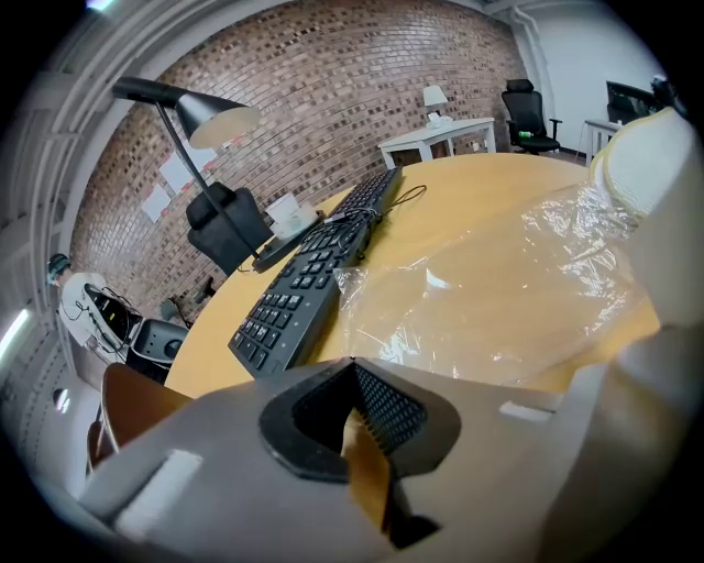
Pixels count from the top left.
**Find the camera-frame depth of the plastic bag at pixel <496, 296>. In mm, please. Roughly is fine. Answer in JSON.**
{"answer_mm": 94}

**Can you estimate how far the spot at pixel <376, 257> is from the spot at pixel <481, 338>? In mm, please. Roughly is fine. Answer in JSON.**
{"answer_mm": 130}

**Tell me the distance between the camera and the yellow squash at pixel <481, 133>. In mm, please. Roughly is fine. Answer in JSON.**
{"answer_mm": null}

